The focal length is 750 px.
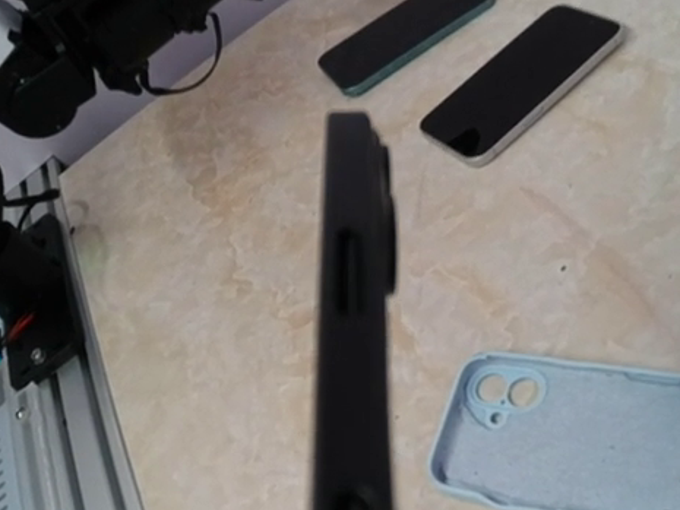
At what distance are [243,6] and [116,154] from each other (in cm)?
20.6

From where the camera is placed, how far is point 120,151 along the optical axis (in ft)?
2.33

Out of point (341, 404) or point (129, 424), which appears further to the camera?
point (129, 424)

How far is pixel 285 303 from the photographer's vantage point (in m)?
0.47

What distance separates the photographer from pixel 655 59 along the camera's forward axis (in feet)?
1.50

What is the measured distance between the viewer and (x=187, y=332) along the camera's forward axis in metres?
0.50

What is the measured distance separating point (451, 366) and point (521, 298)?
0.05 m

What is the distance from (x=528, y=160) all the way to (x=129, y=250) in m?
0.33

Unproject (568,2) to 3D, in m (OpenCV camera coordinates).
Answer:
(0.172, -0.191, 0.534)

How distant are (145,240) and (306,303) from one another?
0.19 m

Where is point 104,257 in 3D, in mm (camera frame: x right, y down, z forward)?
(-196, 2, 607)

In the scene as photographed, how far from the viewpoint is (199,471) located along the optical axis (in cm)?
42.2

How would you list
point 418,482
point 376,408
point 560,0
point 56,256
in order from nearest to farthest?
point 376,408 → point 418,482 → point 560,0 → point 56,256

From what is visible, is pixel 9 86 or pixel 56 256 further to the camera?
pixel 56 256

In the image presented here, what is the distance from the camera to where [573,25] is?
0.50m

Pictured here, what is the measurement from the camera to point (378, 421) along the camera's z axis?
7.3 cm

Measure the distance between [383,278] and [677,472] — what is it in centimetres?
26.6

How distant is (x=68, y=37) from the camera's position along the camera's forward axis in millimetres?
476

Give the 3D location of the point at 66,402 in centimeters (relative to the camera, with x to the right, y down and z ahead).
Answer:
(-19.7, 10.6, 51.3)

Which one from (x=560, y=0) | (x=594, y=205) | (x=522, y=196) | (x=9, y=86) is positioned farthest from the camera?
(x=560, y=0)

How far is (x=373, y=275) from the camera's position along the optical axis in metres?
0.09

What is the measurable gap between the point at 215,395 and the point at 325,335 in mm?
385

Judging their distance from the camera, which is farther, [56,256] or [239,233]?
[56,256]
